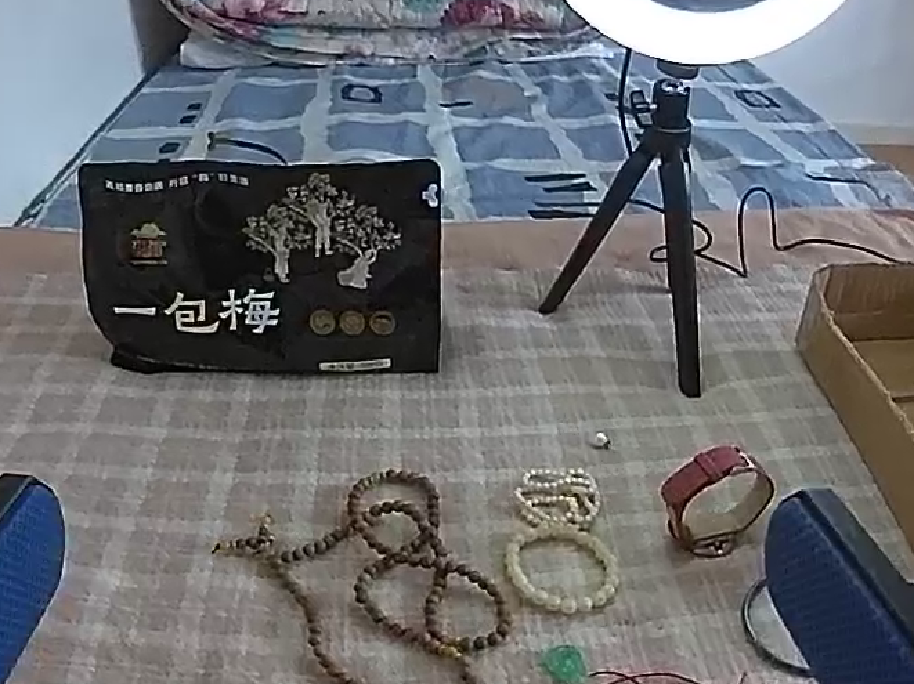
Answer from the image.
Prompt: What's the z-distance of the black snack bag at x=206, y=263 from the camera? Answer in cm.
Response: 53.9

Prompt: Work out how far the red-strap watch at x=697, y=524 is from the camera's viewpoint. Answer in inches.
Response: 17.0

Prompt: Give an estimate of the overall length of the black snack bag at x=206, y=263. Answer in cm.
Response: 23.3

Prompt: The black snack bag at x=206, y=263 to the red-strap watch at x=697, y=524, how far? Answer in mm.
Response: 338

